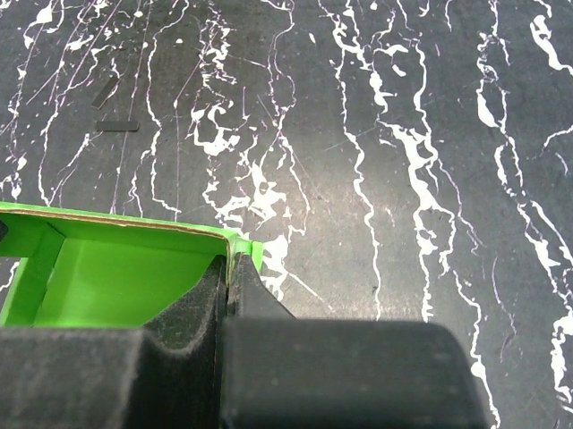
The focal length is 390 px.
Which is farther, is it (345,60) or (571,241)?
(345,60)

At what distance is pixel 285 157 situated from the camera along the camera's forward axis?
10.02 inches

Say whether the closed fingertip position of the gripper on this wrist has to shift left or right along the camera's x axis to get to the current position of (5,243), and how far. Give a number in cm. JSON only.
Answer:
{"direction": "left", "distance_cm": 11.2}

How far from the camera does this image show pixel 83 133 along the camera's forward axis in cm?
25.8

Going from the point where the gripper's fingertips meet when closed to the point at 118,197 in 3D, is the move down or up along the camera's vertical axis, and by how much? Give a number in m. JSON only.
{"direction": "up", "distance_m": 0.030}

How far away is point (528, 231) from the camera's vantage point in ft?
0.783

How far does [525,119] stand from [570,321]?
13.2 cm

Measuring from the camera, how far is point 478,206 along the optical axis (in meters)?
0.244

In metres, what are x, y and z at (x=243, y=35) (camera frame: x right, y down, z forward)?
(-0.033, -0.139, 0.298)

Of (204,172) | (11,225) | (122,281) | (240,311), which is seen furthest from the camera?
(204,172)

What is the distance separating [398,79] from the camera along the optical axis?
0.929ft

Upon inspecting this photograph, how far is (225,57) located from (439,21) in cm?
16.6

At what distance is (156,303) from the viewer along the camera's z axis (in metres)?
0.200

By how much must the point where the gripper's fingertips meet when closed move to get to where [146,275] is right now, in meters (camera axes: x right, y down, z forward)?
(-0.054, 0.014, 0.055)

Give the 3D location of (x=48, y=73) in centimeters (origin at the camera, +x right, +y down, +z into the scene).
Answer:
(-18.1, -10.8, 27.9)

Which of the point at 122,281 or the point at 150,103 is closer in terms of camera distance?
the point at 122,281

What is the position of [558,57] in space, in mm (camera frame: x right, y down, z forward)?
(192, -112, 294)

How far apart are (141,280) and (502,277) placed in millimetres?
200

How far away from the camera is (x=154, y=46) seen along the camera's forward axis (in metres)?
0.292

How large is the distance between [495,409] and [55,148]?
30.2 cm

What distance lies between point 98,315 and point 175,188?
89mm

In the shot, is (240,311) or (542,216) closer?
(240,311)

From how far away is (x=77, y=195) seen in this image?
24.0 centimetres

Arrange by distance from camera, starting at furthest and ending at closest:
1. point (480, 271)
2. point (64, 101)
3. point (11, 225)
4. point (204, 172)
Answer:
point (64, 101)
point (204, 172)
point (480, 271)
point (11, 225)

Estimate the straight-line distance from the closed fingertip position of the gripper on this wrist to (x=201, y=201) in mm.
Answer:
102

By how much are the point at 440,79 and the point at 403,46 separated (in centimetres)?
3.8

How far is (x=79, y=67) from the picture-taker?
0.283m
